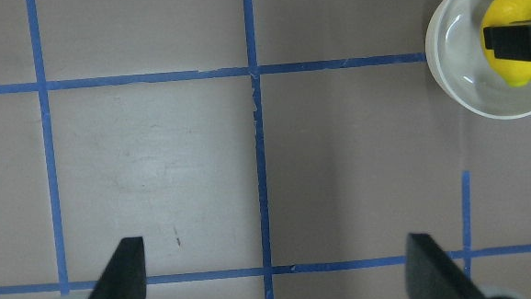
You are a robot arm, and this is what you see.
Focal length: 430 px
| gripper tip distance to the bowl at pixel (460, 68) | 41 cm |
